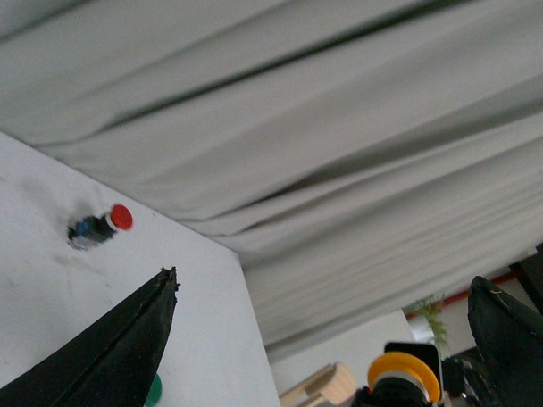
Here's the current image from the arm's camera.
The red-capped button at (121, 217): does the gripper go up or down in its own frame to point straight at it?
Down.
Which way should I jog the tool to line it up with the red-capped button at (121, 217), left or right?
Left.
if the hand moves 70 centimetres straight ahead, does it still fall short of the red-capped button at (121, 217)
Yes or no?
No.
